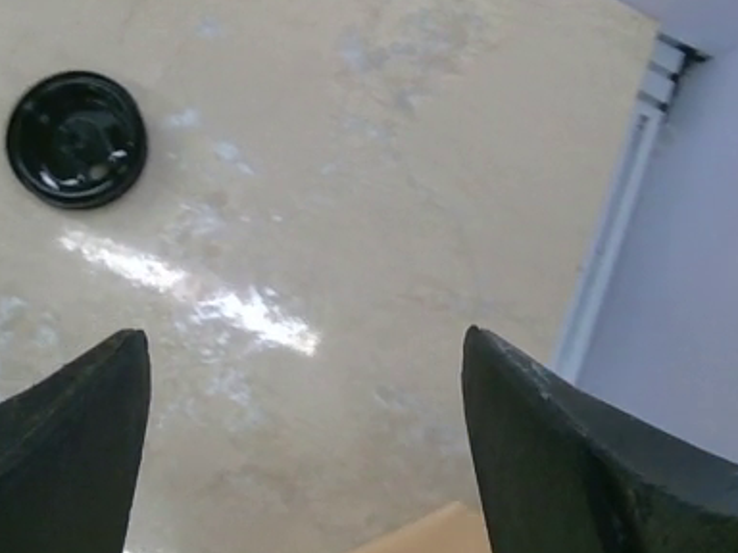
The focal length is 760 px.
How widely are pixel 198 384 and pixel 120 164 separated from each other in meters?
0.159

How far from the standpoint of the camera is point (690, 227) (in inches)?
23.67

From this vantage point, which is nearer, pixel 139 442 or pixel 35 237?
pixel 139 442

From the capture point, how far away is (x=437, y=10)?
1.934 feet

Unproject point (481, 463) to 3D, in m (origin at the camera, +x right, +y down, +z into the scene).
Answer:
(0.020, 0.033, 0.136)

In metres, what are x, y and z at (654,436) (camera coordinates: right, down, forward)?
(0.034, 0.019, 0.095)

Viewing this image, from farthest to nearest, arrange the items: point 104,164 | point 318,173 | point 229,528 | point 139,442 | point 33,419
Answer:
1. point 318,173
2. point 229,528
3. point 104,164
4. point 139,442
5. point 33,419

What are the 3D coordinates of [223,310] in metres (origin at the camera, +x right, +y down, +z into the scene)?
(-0.102, 0.023, 0.526)

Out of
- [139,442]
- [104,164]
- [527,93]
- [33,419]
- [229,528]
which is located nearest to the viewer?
[33,419]

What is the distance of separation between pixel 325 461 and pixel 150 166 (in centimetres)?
24.3

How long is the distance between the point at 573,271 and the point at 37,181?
40.4cm

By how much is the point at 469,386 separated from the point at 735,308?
44.3cm

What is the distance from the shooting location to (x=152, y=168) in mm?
517

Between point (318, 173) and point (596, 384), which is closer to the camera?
point (318, 173)

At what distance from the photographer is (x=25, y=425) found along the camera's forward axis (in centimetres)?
9.1

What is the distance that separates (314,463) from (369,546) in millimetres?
73

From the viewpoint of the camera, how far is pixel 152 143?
1.702 feet

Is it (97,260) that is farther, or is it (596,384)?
(596,384)

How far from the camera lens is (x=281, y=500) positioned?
0.530 m

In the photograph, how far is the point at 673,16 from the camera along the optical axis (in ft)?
2.085

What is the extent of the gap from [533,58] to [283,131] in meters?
0.216

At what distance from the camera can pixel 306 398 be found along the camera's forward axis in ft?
1.772

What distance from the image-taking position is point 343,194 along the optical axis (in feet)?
1.829
